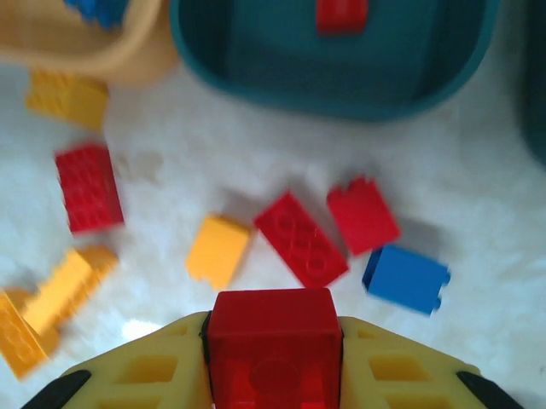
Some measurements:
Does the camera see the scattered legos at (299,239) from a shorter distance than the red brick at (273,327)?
no
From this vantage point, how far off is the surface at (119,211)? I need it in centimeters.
The surface at (119,211) sits 25.3 cm from the camera.
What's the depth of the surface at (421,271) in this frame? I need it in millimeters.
The surface at (421,271) is at a depth of 195 mm.
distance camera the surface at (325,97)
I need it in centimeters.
From the viewpoint of this photo, the surface at (325,97) is 23.1 cm away.
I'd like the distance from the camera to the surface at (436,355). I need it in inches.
In this image, the depth of the surface at (436,355) is roughly 2.7 in.
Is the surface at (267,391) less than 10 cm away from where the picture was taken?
yes
